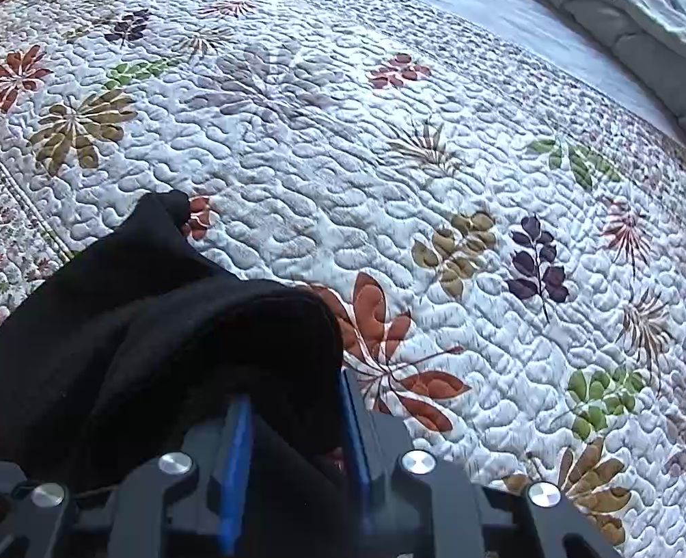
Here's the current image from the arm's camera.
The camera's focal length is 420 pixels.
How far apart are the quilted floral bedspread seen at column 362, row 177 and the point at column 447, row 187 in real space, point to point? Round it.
About 8 centimeters
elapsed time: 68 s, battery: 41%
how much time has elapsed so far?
68 seconds have elapsed.
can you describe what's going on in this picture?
a gripper with blue-lined jaws is reaching over a piece of black fabric, maybe clothing, on a pale quilted cover printed with colorful leaves and flowers. some grey, soft-looking material shows in the top right corner.
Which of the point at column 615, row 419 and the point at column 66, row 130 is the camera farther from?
The point at column 66, row 130
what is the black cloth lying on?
it's lying on a white quilted cover with a leaf and flower print.
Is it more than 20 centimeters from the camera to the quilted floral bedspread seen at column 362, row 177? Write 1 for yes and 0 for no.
1
